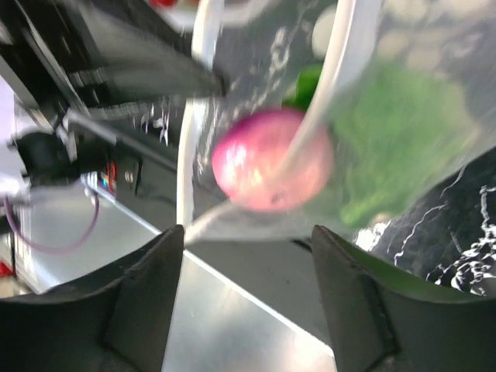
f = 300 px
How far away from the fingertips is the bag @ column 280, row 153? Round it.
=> 5 cm.
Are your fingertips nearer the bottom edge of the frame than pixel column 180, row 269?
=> No.
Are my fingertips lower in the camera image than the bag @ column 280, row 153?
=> Yes.
